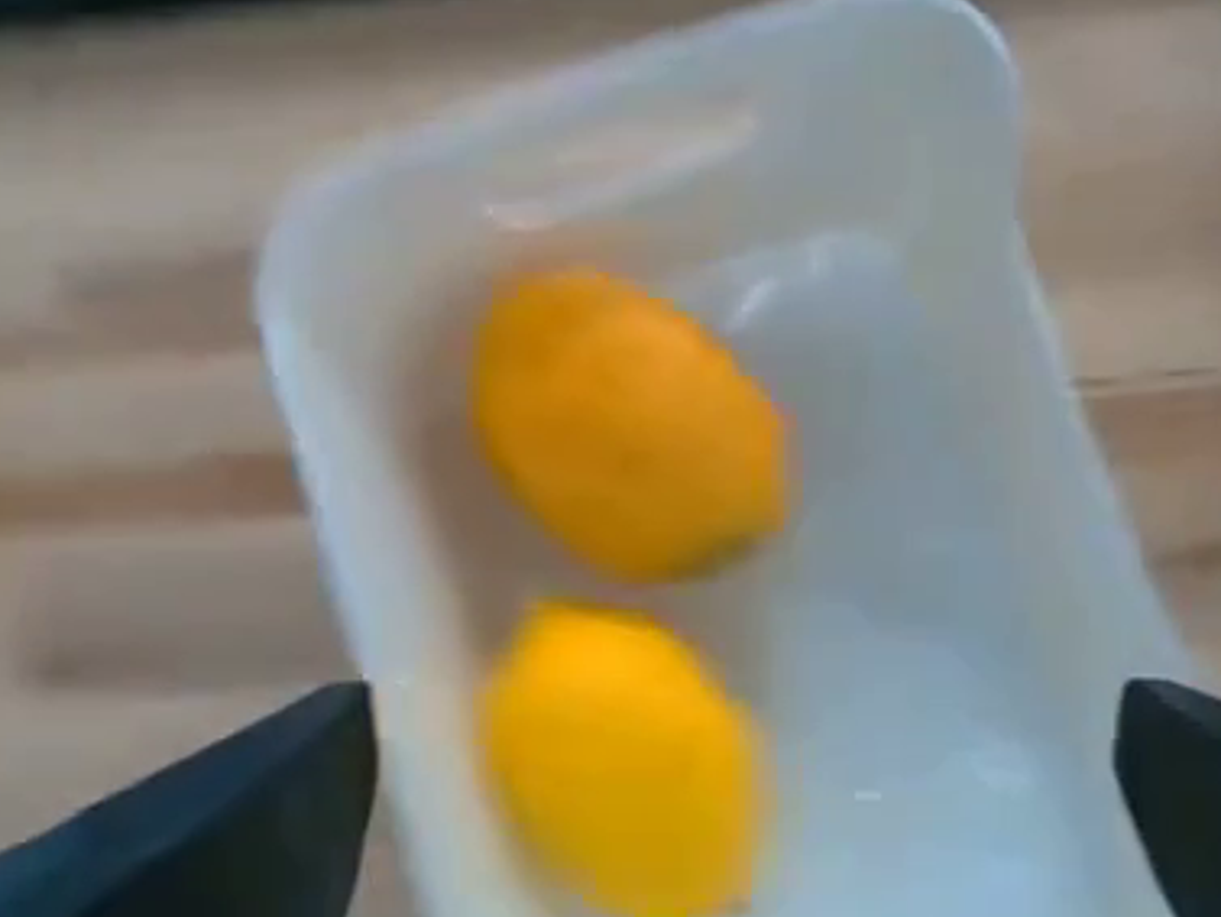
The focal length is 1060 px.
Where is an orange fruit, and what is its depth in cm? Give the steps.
Location: (626, 422)
Opposite edges: (496, 280), (737, 556)
Apparent size = √((737 - 496)² + (556 - 280)²) = 366 px
Actual size ≈ 7.6 cm
Distance = focal length · actual size / apparent size = 1060 · 7.6 / 366 = 22.0 cm
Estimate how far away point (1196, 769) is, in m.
0.093
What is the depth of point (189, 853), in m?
0.071
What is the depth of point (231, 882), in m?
0.077
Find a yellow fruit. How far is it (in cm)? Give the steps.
Location: (623, 763)
Opposite edges: (509, 650), (747, 889)
Apparent size = √((747 - 509)² + (889 - 650)²) = 337 px
Actual size ≈ 6.6 cm
Distance = focal length · actual size / apparent size = 1060 · 6.6 / 337 = 20.8 cm
